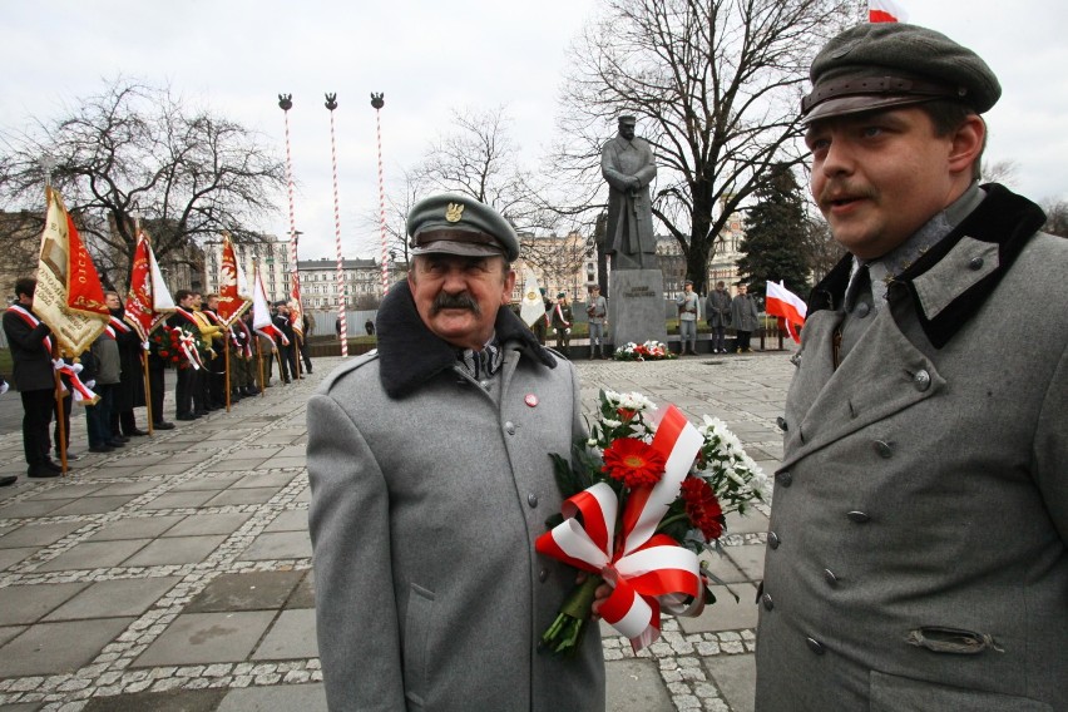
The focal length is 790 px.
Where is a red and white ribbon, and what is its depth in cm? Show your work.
Position in the image: (636, 539)
Edge pixels: (613, 627), (671, 406)
Apparent size = √((671 - 613)² + (627 - 406)²) = 228 px
Actual size ≈ 38.8 cm
Distance from the camera = focal length · actual size / apparent size = 790 · 38.8 / 228 = 134.4 cm
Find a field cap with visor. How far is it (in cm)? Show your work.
Position in the image: (894, 73)
Edge pixels: (809, 75), (989, 68)
Apparent size = √((989 - 809)² + (75 - 68)²) = 180 px
Actual size ≈ 25.2 cm
Distance from the camera = focal length · actual size / apparent size = 790 · 25.2 / 180 = 110.6 cm
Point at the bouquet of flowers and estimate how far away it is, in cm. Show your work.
Position in the image: (643, 517)
Edge pixels: (573, 652), (686, 419)
Apparent size = √((686 - 573)² + (652 - 419)²) = 259 px
Actual size ≈ 45.2 cm
Distance from the camera = focal length · actual size / apparent size = 790 · 45.2 / 259 = 137.9 cm
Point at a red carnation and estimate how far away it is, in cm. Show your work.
Position in the image: (702, 508)
Edge pixels: (688, 478), (717, 538)
Apparent size = √((717 - 688)² + (538 - 478)²) = 67 px
Actual size ≈ 12.0 cm
Distance from the camera = focal length · actual size / apparent size = 790 · 12.0 / 67 = 141.5 cm
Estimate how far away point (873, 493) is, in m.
1.078
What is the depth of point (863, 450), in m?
1.101
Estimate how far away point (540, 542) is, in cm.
132.8
